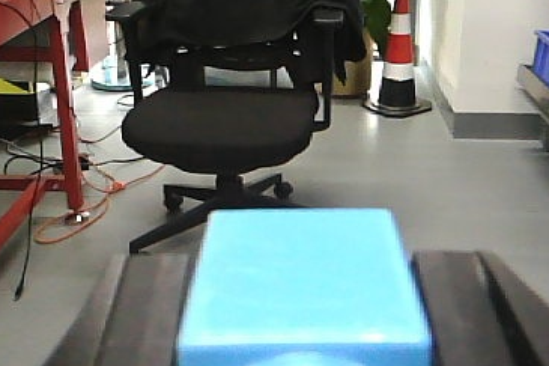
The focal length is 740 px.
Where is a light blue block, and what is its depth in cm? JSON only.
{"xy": [303, 309], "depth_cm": 8.5}
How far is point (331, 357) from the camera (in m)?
0.081
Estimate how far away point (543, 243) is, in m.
2.157
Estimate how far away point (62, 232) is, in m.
2.217
